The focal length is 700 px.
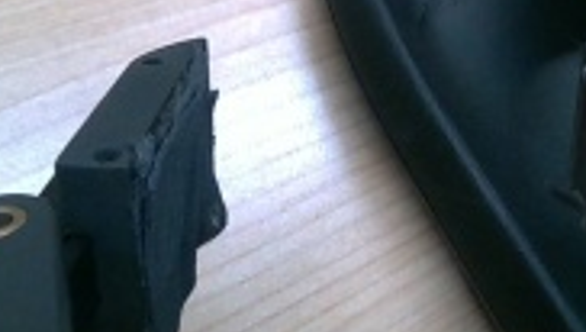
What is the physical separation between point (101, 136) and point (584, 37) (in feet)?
0.48

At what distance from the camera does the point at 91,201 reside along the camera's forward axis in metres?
0.07

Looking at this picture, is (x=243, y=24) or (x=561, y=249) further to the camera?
(x=243, y=24)

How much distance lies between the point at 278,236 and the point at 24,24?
77mm

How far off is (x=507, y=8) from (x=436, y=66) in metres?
0.03

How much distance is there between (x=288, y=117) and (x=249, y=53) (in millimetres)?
19

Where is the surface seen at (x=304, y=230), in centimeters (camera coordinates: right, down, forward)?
(0.3, 1.4, 16.4)

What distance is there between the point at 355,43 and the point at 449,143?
0.03 metres

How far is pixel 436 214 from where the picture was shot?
160mm

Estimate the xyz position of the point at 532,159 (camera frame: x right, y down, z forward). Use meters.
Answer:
(0.055, -0.002, 0.159)

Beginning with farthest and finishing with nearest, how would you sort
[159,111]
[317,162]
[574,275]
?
1. [317,162]
2. [574,275]
3. [159,111]

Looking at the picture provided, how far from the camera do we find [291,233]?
0.535 feet

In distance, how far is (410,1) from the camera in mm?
169

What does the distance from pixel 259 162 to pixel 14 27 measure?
65mm

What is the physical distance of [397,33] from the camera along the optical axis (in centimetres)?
16.1

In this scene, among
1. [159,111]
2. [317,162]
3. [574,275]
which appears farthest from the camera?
[317,162]

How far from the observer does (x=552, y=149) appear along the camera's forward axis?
0.532 feet

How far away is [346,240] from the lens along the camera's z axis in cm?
16.6

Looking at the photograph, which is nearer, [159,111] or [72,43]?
[159,111]

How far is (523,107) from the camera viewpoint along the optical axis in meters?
0.17

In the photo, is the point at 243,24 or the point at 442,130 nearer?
the point at 442,130

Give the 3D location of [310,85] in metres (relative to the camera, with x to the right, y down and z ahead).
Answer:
(0.005, -0.020, 0.175)

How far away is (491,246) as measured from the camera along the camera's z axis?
0.15 metres
